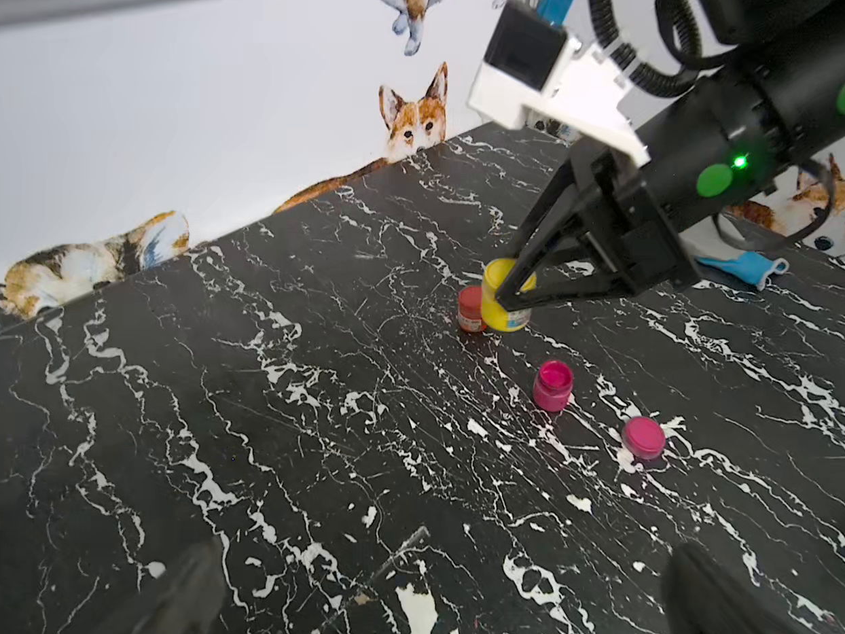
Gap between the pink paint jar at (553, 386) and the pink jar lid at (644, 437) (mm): 52
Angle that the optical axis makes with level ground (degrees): 45
